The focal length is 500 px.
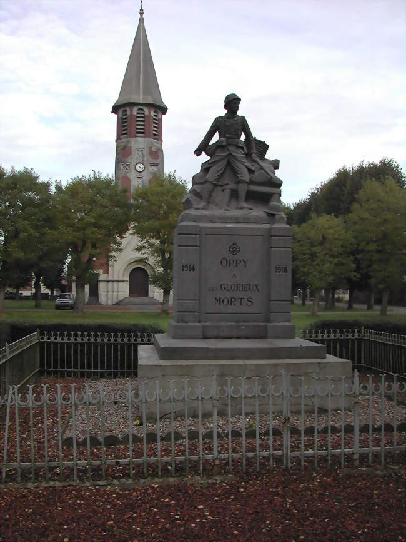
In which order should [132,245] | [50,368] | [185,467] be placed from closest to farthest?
[185,467] → [50,368] → [132,245]

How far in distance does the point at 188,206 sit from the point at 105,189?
25.1 m

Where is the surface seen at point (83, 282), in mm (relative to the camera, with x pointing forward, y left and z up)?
(32719, 7784, -752)

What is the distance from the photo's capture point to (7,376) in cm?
917

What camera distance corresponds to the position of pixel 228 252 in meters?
9.30

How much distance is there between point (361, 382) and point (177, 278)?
5.24m

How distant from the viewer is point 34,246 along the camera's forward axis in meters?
31.4

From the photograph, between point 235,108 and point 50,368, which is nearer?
point 235,108

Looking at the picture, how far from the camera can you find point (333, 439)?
6422mm

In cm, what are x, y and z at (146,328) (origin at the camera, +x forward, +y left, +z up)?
(1284, 144, -146)

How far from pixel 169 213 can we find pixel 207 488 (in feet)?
96.7

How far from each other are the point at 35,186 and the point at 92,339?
71.7ft

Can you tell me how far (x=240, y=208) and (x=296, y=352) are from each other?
290 cm

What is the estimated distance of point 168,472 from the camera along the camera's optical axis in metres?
5.35

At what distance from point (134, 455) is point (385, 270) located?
96.9 feet

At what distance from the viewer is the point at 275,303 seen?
9.26 metres

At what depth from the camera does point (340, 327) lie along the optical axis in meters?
14.2

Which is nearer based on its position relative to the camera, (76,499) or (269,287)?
(76,499)

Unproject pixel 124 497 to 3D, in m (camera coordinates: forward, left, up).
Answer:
(4.73, 0.74, -2.13)

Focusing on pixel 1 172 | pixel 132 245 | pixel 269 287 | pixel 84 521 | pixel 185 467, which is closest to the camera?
pixel 84 521

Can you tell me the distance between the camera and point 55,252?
111 ft

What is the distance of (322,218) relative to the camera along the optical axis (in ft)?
117
